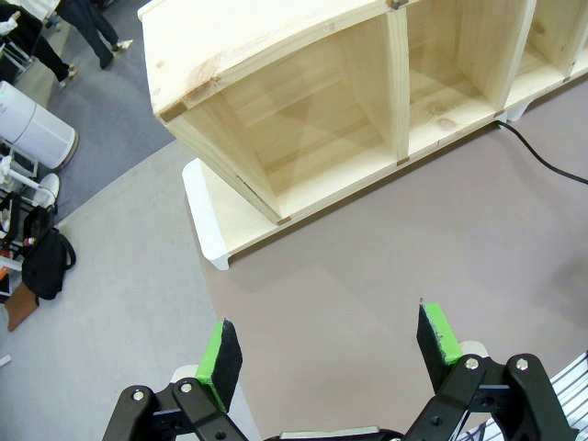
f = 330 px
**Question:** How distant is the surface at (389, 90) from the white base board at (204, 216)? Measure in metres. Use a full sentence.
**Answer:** Taking depth into account, the white base board at (204, 216) and the surface at (389, 90) are 0.341 metres apart.

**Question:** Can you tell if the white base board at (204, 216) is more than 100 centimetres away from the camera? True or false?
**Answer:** false

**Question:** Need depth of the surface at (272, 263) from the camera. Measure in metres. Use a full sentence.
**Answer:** Looking through the camera, the surface at (272, 263) is about 0.528 metres away.

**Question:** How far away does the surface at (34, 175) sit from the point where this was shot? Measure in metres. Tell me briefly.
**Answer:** The surface at (34, 175) sits 2.114 metres from the camera.

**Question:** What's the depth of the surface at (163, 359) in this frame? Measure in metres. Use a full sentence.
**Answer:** The camera is separated from the surface at (163, 359) by 1.401 metres.

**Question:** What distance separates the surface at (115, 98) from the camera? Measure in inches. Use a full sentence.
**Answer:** Relative to the camera, the surface at (115, 98) sits at a depth of 83.0 inches.

